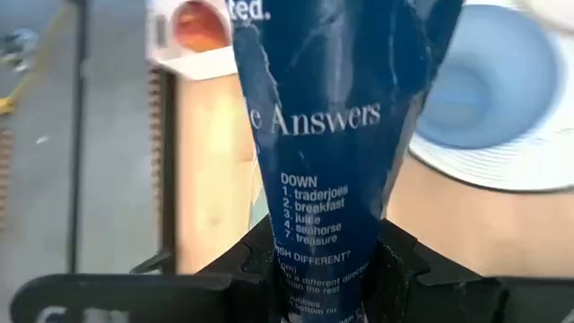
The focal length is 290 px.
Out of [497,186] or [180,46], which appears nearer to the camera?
[497,186]

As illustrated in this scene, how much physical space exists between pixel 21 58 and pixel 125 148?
1124 mm

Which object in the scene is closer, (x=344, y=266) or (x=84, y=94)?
(x=344, y=266)

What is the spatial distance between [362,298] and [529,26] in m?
0.39

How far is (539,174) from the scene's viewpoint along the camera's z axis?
34.7 centimetres

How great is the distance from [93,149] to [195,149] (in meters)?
1.49

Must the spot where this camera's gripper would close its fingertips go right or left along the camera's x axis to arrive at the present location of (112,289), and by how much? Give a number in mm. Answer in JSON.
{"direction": "left", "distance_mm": 32}

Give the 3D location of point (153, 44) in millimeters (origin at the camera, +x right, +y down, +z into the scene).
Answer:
(-209, -185, 443)

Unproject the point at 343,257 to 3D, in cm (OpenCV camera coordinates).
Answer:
(1.3, 2.2, 6.8)

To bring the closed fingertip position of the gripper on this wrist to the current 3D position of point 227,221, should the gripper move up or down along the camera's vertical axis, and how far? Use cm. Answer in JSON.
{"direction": "down", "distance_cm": 6.8}

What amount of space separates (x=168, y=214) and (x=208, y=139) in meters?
0.14

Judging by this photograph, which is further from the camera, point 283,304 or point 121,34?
point 121,34

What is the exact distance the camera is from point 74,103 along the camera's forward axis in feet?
5.64

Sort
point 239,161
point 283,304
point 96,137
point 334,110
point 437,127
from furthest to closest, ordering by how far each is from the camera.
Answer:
1. point 96,137
2. point 239,161
3. point 437,127
4. point 283,304
5. point 334,110

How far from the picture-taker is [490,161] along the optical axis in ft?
1.16

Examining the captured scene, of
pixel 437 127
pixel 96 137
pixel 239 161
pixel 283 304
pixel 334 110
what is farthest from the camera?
pixel 96 137

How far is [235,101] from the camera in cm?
47.8

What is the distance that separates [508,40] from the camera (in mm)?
340

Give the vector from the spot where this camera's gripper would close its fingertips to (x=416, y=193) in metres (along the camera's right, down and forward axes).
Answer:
(0.158, 0.019, 0.274)

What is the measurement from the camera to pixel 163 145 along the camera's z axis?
47.8 centimetres

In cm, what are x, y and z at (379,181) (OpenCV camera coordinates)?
(1.9, 0.4, 6.2)

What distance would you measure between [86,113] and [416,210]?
6.285 ft

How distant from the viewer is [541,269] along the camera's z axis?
13.19 inches

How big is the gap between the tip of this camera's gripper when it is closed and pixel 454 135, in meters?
0.30

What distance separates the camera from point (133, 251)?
146.3cm

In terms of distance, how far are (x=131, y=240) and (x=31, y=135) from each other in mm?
1014

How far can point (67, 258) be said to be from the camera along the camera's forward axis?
61.55 inches
